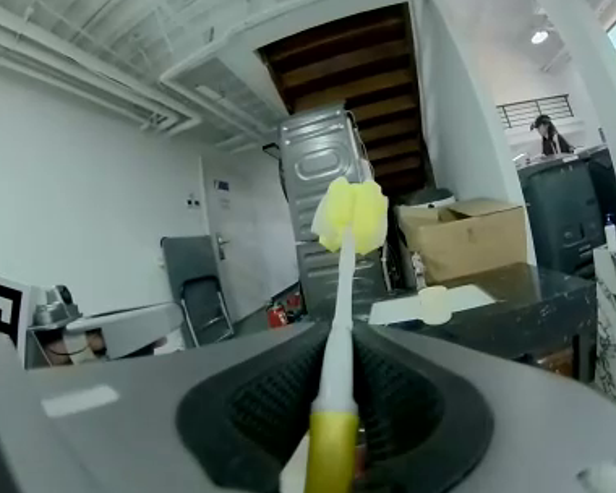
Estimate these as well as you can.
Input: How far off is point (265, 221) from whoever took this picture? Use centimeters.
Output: around 396.7 cm
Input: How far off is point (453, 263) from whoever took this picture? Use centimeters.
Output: around 101.4 cm
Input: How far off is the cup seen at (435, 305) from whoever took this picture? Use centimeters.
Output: around 63.3 cm
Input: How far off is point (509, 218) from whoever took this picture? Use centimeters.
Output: around 86.8 cm
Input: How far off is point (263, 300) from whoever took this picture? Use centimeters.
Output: around 375.0 cm
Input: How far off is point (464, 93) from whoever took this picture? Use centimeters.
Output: around 115.3 cm
